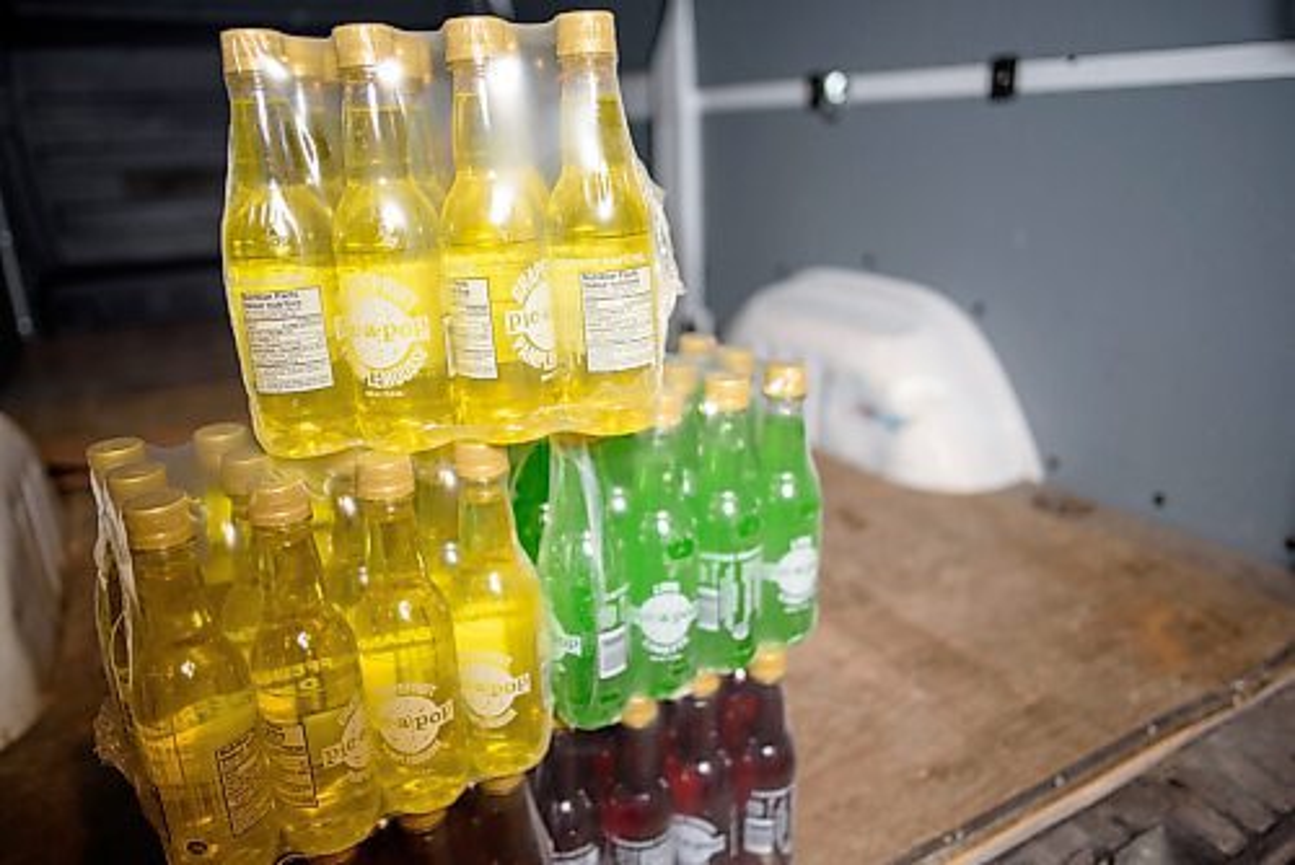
Q1. I'd like to know the width of the bottle label near (389, 327).
A) 6 cm B) 4 cm
A1. A)

Q2. What is the true 3D distance from the white label near (288, 340) to the bottle label near (389, 327)?
A) 3 cm B) 5 cm
A2. B)

Q3. Give me the range from the camera to the bottle label near (389, 327).
A) 401 cm B) 120 cm C) 219 cm D) 65 cm
A3. D)

Q4. I'm about to grab the white label near (288, 340). How wide is it?
A) 4 cm B) 3 cm
A4. A)

Q5. I need to know which is nearer the camera, the white label near (288, 340) or the green soda bottle near (661, 560).
A) the white label B) the green soda bottle
A5. A)

Q6. Determine the physical width of the yellow soda bottle near (387, 252). (in centimeters) No need to be exact.
A6. 5 cm

Q7. Estimate the physical length of the green soda bottle near (661, 560) from the picture.
A) 31 cm B) 20 cm
A7. B)

Q8. What is the longest measurement of the yellow soda bottle near (387, 252)?
A) 35 cm B) 24 cm C) 52 cm
A8. B)

